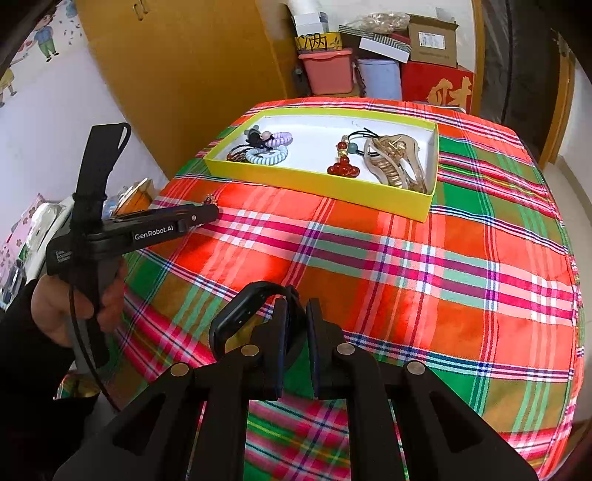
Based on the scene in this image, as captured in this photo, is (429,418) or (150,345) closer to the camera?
(429,418)

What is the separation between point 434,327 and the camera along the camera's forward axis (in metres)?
0.131

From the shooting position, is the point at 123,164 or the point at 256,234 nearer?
the point at 256,234

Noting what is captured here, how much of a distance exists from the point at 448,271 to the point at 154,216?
235mm

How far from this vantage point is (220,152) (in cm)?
29.6

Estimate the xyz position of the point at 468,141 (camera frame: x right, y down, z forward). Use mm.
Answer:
(254, -156, 231)

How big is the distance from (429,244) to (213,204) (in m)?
0.217

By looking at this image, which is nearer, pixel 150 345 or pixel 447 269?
pixel 447 269

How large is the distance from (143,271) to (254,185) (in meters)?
0.171

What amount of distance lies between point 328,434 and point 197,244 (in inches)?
8.38

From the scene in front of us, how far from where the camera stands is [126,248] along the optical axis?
0.126 meters

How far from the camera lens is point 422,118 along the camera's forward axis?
28.5cm

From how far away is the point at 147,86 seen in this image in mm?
621

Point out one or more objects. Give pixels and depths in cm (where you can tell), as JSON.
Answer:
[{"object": "clip", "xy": [210, 201]}, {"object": "black band", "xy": [237, 315]}, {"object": "yellow box", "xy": [315, 185], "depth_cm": 21.7}]

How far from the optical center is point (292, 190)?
24.1cm

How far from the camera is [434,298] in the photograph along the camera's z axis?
14.2 centimetres

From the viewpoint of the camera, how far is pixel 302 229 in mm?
206

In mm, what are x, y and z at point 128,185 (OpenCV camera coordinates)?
(-856, -326, 909)
